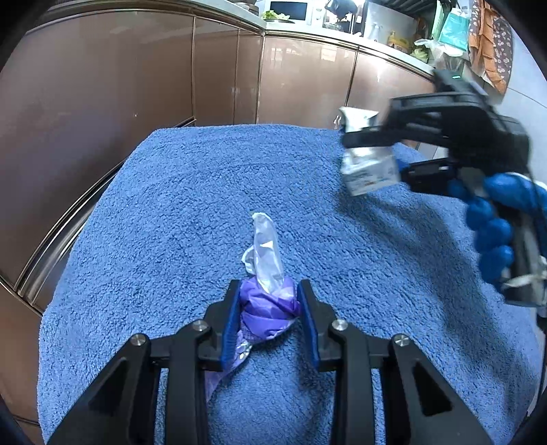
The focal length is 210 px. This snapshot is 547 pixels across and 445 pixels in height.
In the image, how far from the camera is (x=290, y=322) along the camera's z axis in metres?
0.10

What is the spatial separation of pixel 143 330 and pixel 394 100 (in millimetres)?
229

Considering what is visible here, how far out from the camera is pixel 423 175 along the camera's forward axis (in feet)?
0.51

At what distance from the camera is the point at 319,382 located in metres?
0.10

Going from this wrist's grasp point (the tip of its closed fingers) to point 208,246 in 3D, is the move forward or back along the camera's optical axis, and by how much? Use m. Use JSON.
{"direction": "forward", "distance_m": 0.026}

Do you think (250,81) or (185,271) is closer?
(185,271)

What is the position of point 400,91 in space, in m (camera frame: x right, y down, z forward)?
(0.635, -0.676, 0.709)

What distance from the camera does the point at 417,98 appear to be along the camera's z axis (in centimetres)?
9.6

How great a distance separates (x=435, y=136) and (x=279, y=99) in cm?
100.7

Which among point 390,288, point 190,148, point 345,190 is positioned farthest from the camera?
point 190,148

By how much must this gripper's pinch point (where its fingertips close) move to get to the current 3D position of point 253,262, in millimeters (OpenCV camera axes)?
(-12, -12, 19)

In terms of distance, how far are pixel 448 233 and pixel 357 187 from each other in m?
0.16

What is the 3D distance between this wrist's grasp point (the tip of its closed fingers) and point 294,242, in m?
0.05

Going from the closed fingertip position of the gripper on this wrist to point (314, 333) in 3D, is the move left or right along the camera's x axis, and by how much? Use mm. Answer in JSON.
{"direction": "right", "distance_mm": 18}

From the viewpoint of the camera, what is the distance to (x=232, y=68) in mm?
583

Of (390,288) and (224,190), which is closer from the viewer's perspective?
(390,288)

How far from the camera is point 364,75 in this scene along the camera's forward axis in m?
0.72

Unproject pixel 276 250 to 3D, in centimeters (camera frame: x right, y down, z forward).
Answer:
(0.4, 1.4, 13.9)

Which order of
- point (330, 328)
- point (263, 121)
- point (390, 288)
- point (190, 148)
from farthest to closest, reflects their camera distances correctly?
point (263, 121), point (190, 148), point (390, 288), point (330, 328)

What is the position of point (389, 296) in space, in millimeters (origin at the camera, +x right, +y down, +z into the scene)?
(93, 52, 138)

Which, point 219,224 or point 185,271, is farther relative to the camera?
point 219,224

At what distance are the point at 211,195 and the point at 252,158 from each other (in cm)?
8.6

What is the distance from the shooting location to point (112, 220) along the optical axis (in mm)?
163

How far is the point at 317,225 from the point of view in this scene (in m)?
0.18

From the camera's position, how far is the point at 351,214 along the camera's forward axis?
0.20 m

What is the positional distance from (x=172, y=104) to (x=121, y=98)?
162 millimetres

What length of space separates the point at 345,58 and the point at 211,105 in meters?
0.68
